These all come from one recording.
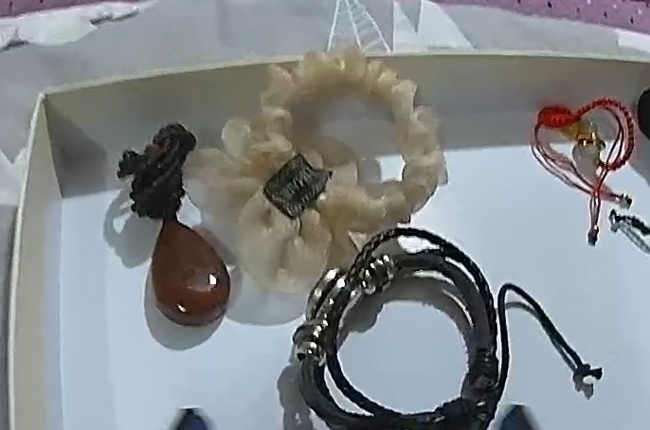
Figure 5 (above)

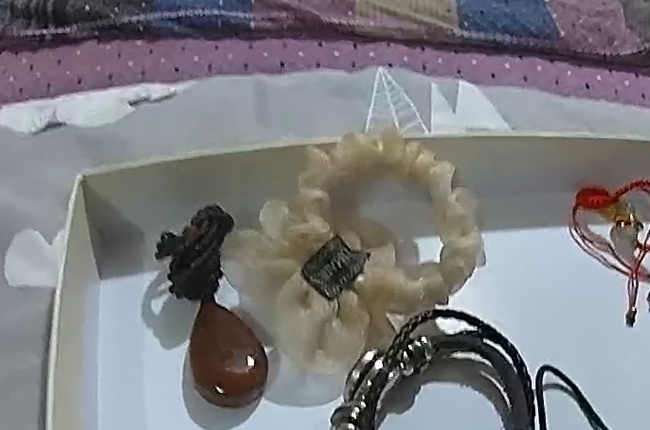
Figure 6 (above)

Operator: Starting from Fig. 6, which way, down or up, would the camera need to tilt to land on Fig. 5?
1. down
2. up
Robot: 1.
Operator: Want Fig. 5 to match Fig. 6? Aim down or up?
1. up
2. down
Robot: 1.
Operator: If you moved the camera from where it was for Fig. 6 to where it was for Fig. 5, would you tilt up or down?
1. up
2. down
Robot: 2.
